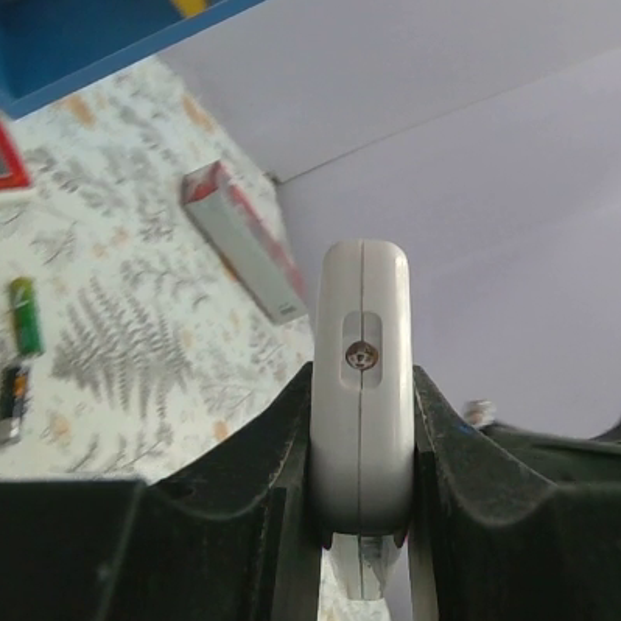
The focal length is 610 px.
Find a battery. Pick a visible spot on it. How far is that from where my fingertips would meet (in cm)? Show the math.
Where the fingertips would meet: pixel (365, 378), depth ~ 14.9 cm
Battery: pixel (21, 290), depth ~ 31.8 cm
Ahead = object depth - fingertip depth = 31.8 - 14.9 = 16.9 cm
Right of the fingertips ~ -18.2 cm
Down from the fingertips ~ -2.5 cm
Distance = sqrt(ahead**2 + right**2 + down**2) = sqrt(16.9**2 + (-18.2)**2 + (-2.5)**2) = 25.0 cm
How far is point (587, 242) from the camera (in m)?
0.85
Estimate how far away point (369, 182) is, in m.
0.96
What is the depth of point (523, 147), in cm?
91.3
